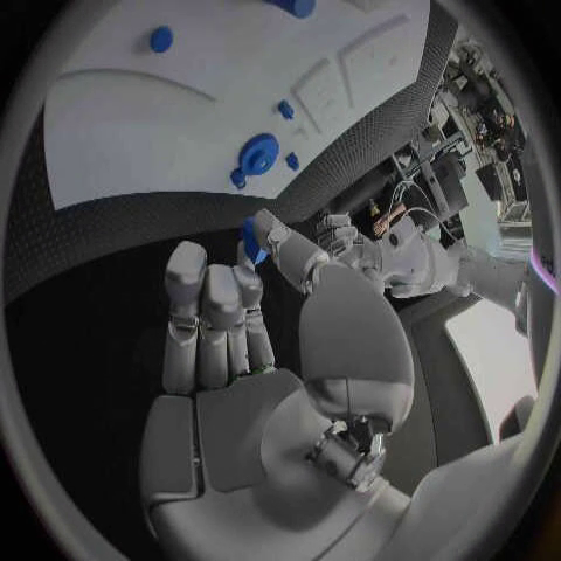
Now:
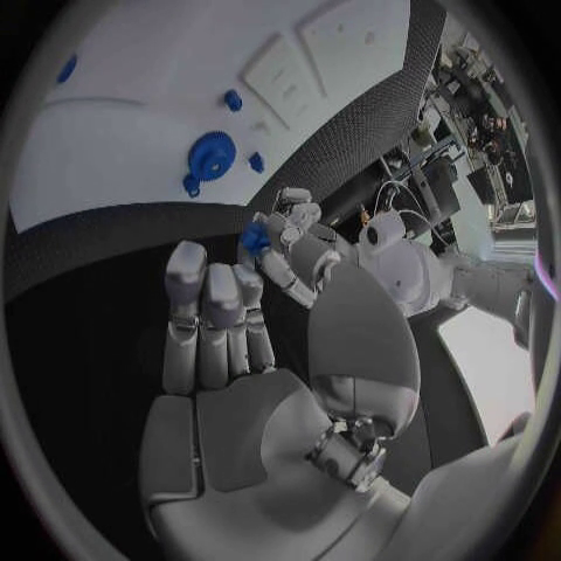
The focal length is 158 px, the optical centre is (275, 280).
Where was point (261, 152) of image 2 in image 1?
[296, 152]
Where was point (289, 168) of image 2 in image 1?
[315, 167]
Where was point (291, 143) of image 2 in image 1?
[320, 145]
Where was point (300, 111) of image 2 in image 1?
[332, 120]
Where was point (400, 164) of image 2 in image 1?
[409, 159]
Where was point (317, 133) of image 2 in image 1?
[341, 137]
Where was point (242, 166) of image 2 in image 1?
[281, 164]
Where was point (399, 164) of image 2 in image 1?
[408, 159]
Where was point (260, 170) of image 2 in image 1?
[294, 167]
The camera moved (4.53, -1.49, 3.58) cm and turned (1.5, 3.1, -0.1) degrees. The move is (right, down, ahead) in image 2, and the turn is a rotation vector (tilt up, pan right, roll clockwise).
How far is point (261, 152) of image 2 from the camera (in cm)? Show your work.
Match in image 1: (296, 152)
Lens distortion: too large to triangulate
Depth ~ 21.6 cm
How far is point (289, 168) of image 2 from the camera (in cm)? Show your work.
Match in image 1: (315, 167)
Lens distortion: too large to triangulate
Depth ~ 30.1 cm
